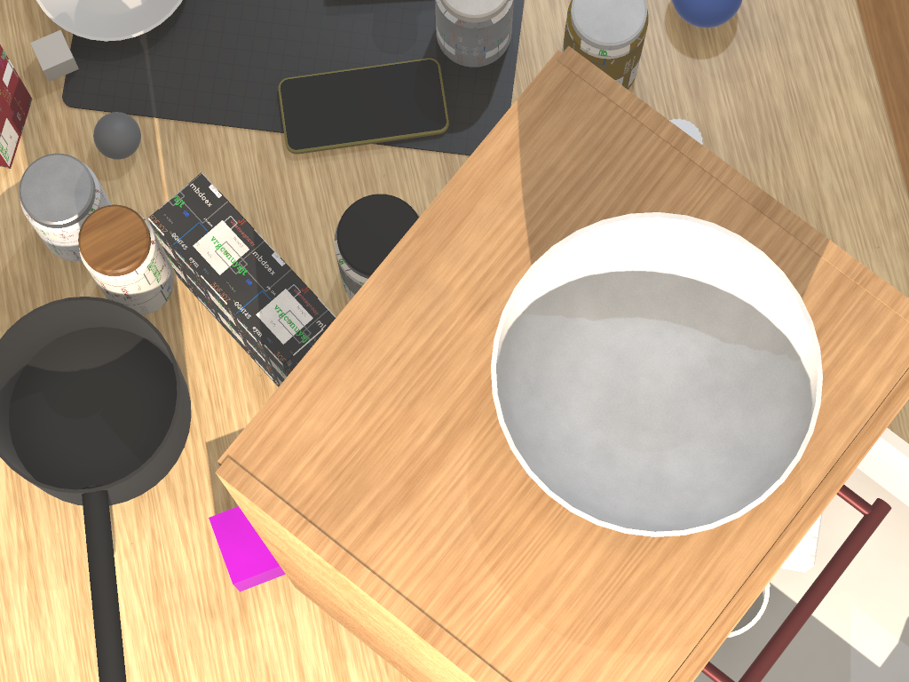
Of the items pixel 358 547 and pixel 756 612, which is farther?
pixel 756 612

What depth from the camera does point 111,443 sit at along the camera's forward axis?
1.894m

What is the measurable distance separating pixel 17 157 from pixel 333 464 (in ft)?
2.642

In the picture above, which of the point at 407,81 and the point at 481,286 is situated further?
the point at 407,81

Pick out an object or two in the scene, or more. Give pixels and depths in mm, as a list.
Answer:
- box [240,278]: 1730 mm
- ball [117,135]: 1917 mm

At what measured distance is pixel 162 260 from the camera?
1.851 m

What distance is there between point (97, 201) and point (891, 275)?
2.331 feet

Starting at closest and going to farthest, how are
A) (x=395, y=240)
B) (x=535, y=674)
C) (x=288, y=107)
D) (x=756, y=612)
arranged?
(x=535, y=674) → (x=756, y=612) → (x=395, y=240) → (x=288, y=107)

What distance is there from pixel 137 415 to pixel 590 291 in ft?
2.402

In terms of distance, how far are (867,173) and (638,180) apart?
705 mm

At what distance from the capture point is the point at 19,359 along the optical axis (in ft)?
6.185

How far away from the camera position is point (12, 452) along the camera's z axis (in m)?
1.874

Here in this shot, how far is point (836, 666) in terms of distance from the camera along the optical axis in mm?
1535

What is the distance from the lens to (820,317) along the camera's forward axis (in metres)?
1.281

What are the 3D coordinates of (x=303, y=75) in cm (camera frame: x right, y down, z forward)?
(-13.9, -24.3, 196.3)

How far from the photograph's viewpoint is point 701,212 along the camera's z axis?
1.296 meters

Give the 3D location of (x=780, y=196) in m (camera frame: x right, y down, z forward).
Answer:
(0.297, -0.131, 1.946)

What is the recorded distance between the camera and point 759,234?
1292 mm
